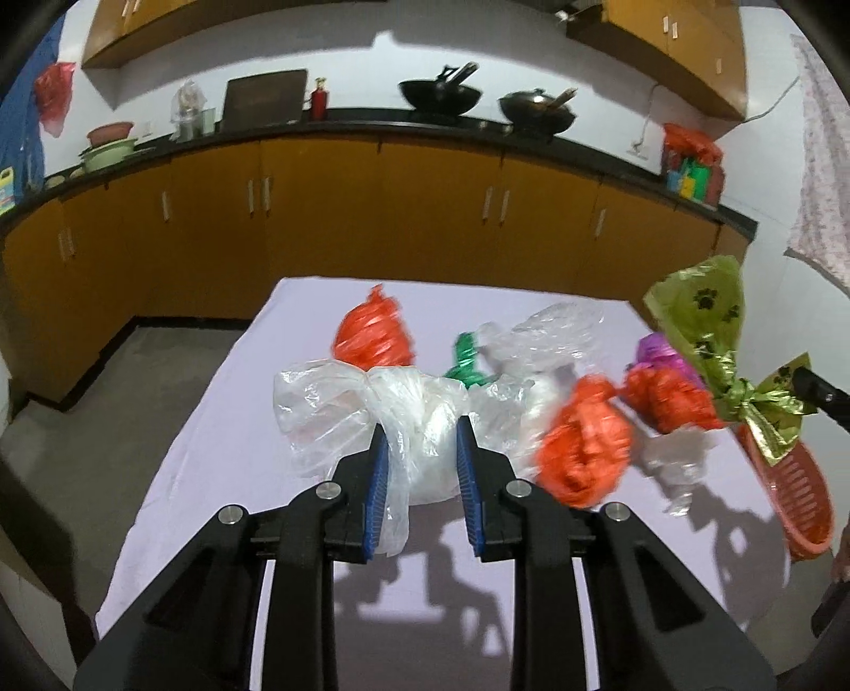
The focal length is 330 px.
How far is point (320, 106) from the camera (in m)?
1.058
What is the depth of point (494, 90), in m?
1.120
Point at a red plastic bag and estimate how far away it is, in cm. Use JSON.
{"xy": [370, 339], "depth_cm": 24.8}
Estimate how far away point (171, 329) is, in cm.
112.4
